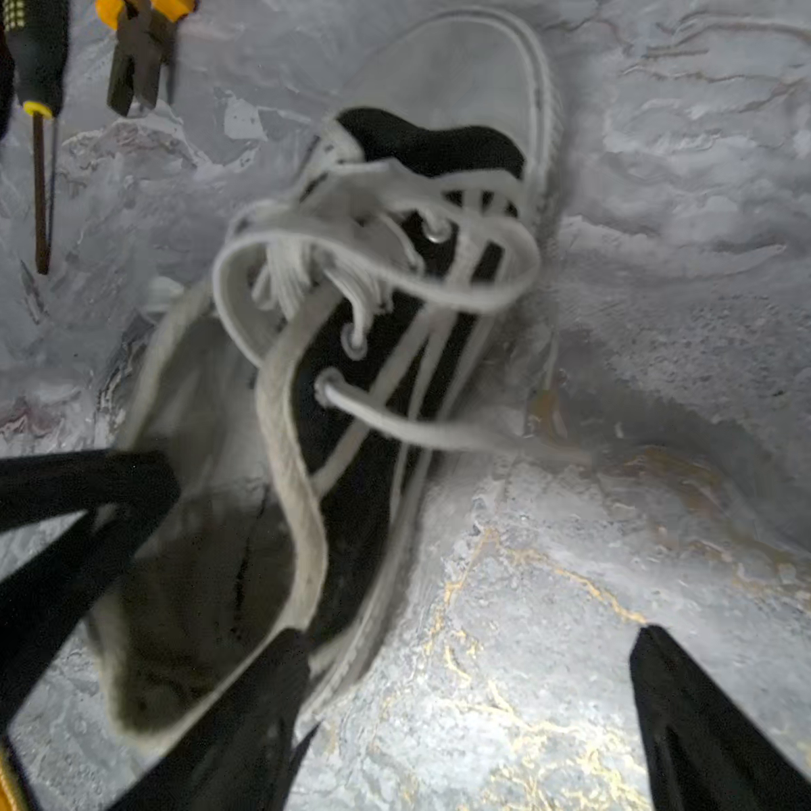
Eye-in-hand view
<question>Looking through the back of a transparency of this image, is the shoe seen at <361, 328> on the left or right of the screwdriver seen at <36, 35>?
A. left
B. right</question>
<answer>A. left</answer>
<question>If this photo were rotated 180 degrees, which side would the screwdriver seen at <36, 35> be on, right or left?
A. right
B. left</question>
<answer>A. right</answer>
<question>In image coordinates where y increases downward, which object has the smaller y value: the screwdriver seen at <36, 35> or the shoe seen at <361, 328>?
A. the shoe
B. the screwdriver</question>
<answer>B. the screwdriver</answer>
